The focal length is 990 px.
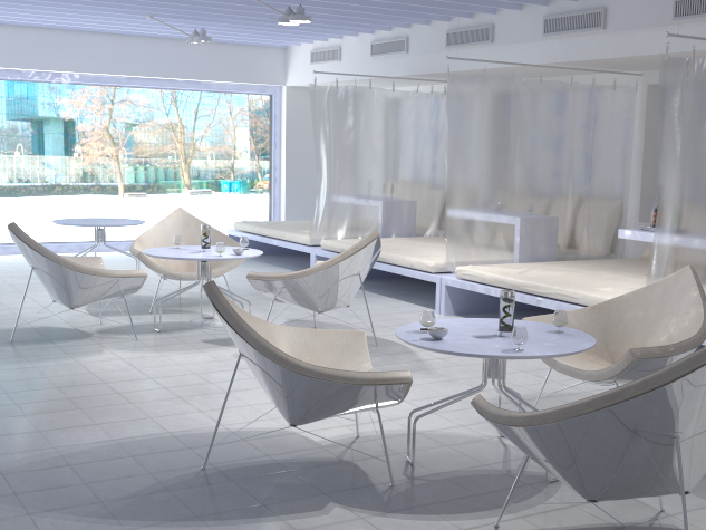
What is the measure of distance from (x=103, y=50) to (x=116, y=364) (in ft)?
20.8

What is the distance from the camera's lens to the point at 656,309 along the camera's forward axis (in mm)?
4810

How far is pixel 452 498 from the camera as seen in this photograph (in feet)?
12.0

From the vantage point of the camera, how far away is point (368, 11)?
8807 mm

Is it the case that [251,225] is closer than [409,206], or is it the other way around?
[409,206]

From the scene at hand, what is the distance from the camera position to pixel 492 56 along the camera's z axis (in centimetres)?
869

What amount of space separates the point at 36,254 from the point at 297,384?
126 inches

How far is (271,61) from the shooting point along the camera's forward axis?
12.2 m

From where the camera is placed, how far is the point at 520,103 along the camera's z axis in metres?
7.87

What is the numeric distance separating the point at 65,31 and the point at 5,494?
8.30m

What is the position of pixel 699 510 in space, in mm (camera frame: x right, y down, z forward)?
(1277, 903, 3552)

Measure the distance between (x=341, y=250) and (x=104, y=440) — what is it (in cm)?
495

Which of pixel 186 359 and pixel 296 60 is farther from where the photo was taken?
pixel 296 60

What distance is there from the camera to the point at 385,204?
9.91m

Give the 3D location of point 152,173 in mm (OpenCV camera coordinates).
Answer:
(-2682, -1221, 13479)

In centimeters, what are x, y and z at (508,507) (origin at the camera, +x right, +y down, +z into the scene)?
(57, 89, 357)

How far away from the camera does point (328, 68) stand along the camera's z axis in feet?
37.3

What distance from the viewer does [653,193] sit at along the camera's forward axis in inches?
339

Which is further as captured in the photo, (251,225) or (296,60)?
(296,60)

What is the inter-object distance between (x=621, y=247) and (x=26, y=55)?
6594mm

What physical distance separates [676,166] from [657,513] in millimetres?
2762

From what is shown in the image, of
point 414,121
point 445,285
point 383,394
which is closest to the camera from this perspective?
point 383,394

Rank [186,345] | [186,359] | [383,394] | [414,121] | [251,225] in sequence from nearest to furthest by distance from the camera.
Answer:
[383,394], [186,359], [186,345], [414,121], [251,225]
